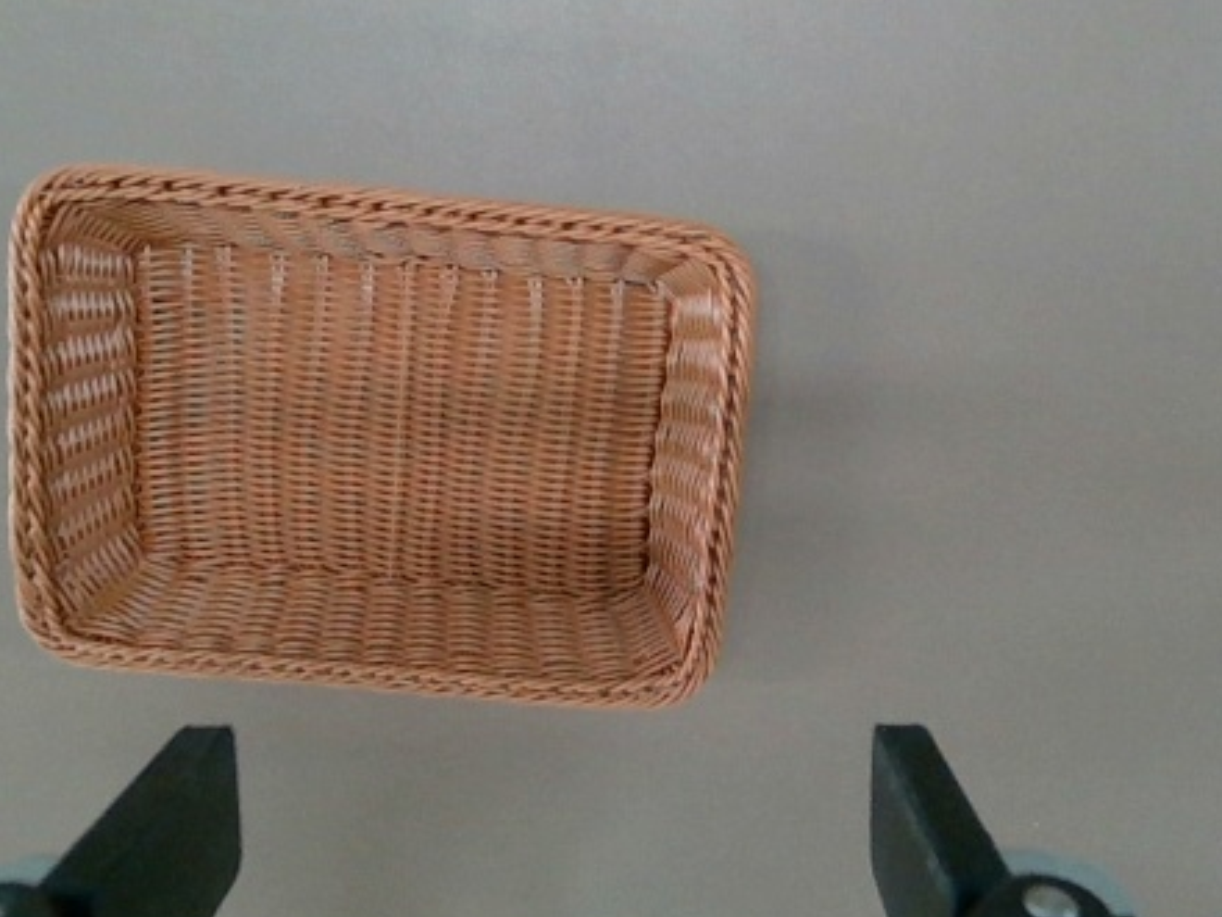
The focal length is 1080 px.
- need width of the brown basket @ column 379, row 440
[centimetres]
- Just about 23.8 cm.
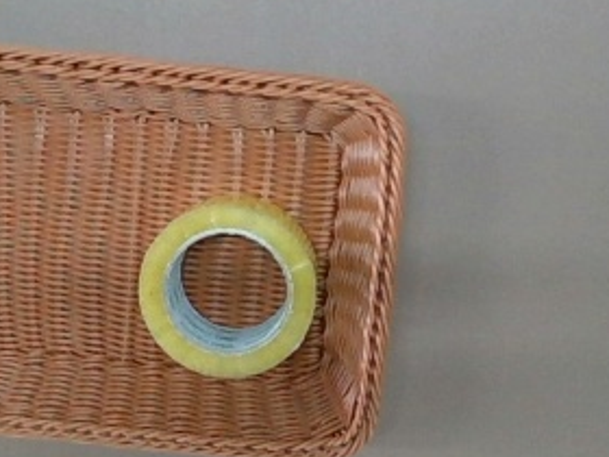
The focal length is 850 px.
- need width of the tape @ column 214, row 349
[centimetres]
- Just about 10.9 cm.
